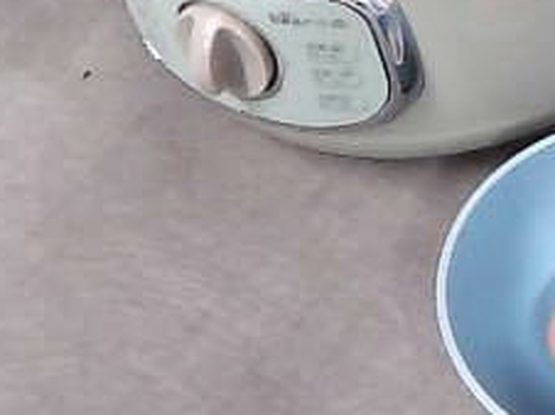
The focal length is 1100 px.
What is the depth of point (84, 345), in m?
0.44
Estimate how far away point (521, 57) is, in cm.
35.7
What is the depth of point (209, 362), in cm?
41.9
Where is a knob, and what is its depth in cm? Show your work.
Location: (227, 52)
Edge pixels: (178, 32), (274, 80)
Span in the image = √((274 - 178)² + (80 - 32)²) = 107 px
True span ≈ 3.7 cm
Distance = focal length · true span / span in the image = 1100 · 3.7 / 107 = 38.0 cm
